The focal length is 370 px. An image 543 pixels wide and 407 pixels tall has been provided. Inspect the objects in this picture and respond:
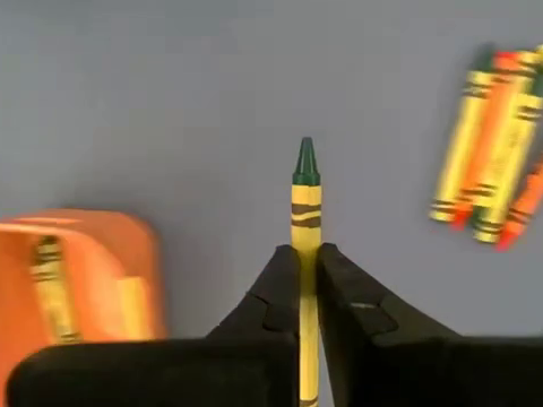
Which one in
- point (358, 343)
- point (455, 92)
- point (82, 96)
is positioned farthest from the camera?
point (82, 96)

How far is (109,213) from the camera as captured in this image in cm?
22.5

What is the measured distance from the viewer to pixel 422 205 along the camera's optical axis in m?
0.205

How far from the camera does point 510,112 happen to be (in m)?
0.180

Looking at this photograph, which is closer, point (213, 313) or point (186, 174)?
point (186, 174)

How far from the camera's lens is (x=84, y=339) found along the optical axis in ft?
0.846

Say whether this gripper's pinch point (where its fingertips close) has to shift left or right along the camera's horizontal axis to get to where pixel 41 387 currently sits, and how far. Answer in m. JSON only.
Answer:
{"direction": "left", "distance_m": 0.034}

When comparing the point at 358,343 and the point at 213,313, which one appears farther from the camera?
the point at 213,313

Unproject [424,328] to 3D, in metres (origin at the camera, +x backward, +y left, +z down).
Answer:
(-0.060, -0.025, 0.020)

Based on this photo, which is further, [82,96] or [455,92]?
[82,96]

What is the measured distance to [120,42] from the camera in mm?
203

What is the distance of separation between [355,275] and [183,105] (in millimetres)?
160

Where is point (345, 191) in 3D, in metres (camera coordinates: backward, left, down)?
(-0.209, -0.042, -0.007)

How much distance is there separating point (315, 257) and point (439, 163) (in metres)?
0.134

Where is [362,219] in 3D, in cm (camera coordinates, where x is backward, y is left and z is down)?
(-21.2, -5.2, 0.9)

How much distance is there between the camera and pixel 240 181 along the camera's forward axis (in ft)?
0.708

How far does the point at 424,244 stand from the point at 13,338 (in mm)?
260

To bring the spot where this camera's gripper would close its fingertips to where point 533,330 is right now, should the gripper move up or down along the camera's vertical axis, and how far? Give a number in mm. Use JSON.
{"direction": "down", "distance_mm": 58}

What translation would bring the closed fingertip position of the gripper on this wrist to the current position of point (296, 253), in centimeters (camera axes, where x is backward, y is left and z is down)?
(1.3, 0.4, -0.5)

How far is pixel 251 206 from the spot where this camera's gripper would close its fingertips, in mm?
114

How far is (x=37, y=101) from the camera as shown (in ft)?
0.722

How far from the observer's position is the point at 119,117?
21.5 centimetres

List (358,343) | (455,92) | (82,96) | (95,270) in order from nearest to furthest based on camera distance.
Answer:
(358,343), (455,92), (82,96), (95,270)

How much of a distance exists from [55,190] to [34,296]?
73 millimetres

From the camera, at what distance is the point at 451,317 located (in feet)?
0.727

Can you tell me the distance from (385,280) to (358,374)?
6.53 inches

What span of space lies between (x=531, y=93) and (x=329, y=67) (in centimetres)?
9.9
